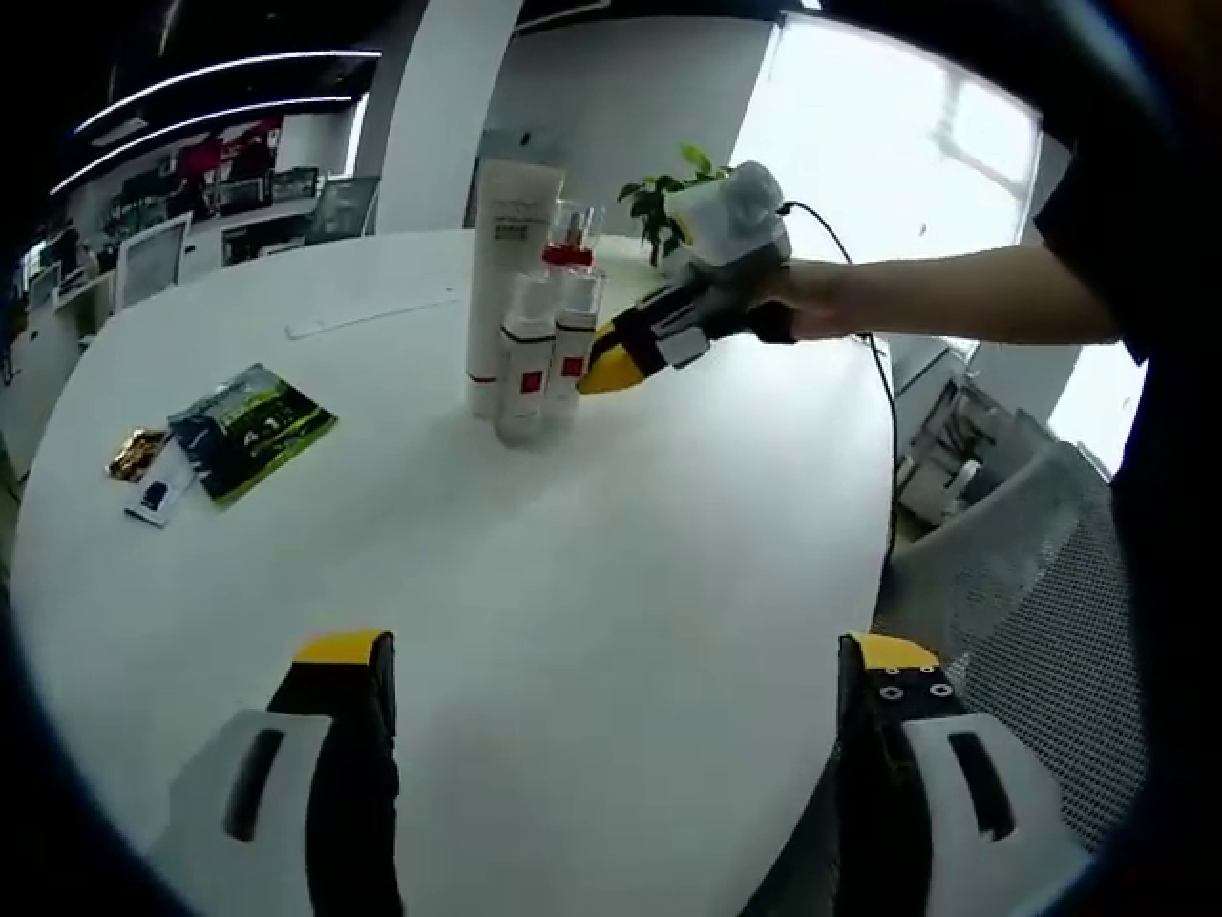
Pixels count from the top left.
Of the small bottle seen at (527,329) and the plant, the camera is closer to the small bottle.
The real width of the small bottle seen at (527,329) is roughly 1 inch.
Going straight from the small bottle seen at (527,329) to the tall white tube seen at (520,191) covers 4 inches.
